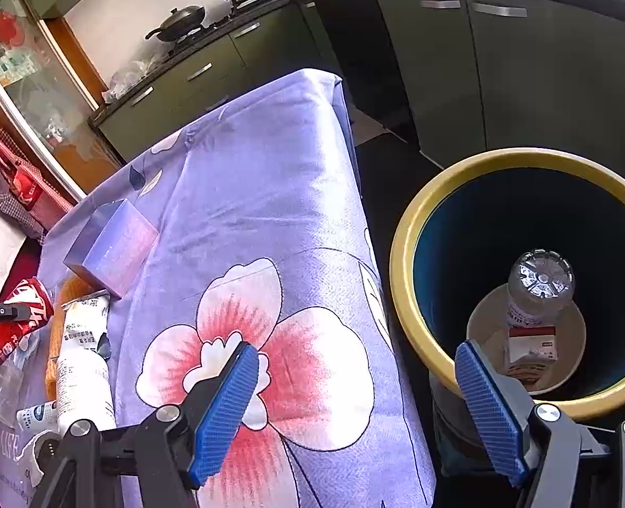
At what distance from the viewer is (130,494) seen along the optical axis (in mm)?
143

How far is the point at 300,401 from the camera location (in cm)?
14.5

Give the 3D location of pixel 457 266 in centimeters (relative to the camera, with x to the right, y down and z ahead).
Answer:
(13.8, 1.1, 29.1)

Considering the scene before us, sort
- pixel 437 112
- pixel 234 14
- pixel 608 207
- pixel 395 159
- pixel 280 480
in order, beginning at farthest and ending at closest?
1. pixel 234 14
2. pixel 395 159
3. pixel 437 112
4. pixel 608 207
5. pixel 280 480

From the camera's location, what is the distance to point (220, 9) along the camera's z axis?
5.186ft

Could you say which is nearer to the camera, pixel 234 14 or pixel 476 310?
pixel 476 310

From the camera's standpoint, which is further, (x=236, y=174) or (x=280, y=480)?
(x=236, y=174)

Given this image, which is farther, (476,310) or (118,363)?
(476,310)

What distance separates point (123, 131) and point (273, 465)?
191.8cm

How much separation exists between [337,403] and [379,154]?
133.2cm

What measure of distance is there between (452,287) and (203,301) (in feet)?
0.740

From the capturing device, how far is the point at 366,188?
1.241 m

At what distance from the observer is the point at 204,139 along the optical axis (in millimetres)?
391

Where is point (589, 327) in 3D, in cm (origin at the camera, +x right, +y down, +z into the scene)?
(27.3, 7.2, 23.4)

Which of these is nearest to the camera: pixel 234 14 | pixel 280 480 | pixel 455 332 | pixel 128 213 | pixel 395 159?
pixel 280 480

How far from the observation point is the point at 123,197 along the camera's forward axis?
1.430ft

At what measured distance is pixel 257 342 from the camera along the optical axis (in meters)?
0.177

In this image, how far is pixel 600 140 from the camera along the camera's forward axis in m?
0.363

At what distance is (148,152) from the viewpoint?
1.431ft

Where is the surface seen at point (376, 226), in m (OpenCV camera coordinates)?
(0.217, -0.093, 1.096)

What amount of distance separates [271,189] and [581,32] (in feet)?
1.656

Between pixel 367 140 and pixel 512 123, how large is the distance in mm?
908

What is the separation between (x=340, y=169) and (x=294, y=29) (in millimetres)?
1674
